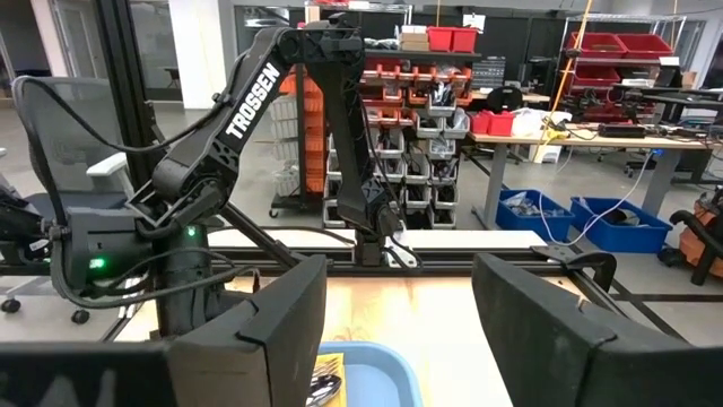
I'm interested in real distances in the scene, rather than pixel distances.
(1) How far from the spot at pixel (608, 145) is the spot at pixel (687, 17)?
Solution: My estimate is 3.76m.
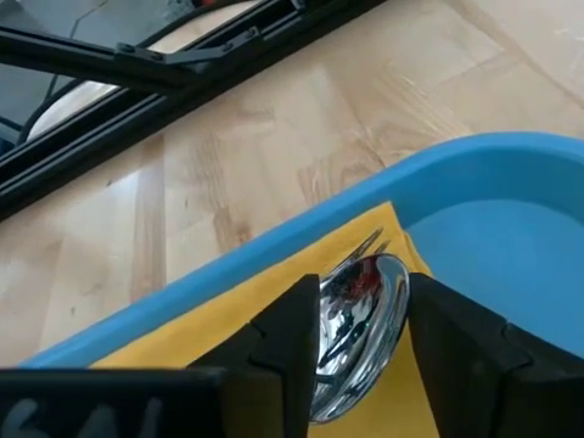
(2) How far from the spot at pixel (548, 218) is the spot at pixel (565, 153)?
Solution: My estimate is 0.03m.
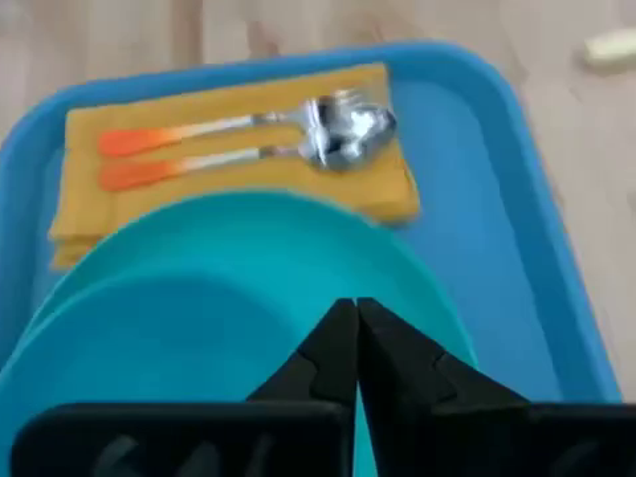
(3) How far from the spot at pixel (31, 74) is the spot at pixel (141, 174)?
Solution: My estimate is 0.14m.
